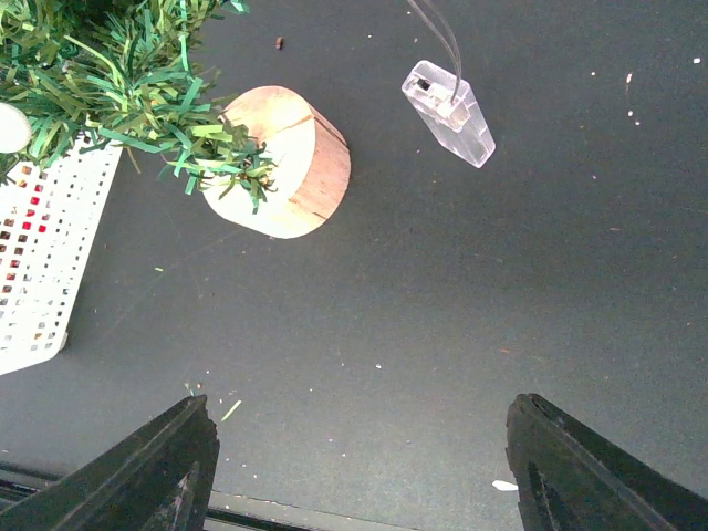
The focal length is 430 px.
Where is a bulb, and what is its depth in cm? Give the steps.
Position in the image: (16, 129)
Endpoints: (16, 107), (16, 151)
Span in the image = 151 - 107 = 44 px
Real span: about 1.3 cm
Distance = focal length * real span / span in the image = 430 * 1.3 / 44 = 12.7 cm
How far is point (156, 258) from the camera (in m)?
0.38
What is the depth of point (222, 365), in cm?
32.8
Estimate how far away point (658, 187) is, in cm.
22.3
